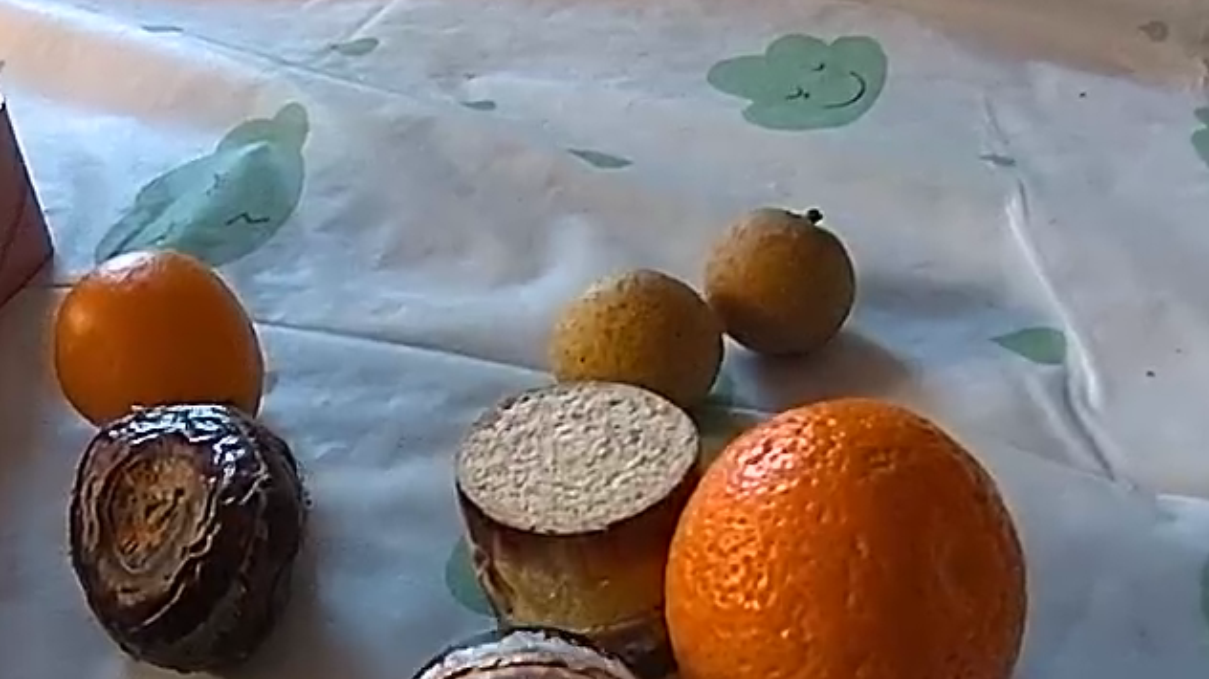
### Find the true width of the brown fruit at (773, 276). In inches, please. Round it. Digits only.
1

